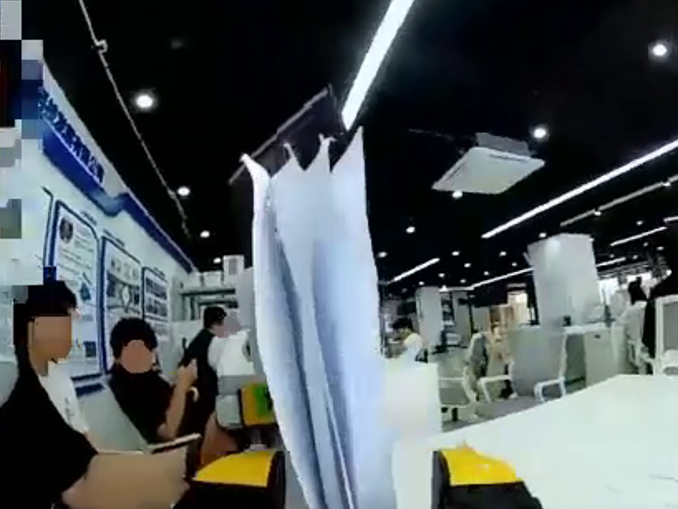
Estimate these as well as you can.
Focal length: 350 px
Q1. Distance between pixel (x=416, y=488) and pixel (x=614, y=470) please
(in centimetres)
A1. 20.7cm

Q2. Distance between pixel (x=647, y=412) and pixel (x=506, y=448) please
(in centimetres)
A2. 21.8cm

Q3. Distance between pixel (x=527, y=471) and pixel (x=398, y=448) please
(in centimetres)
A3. 15.6cm

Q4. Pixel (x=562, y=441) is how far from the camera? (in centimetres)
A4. 29.4cm

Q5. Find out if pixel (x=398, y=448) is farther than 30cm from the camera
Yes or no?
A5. yes

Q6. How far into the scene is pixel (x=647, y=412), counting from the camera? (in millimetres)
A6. 285mm

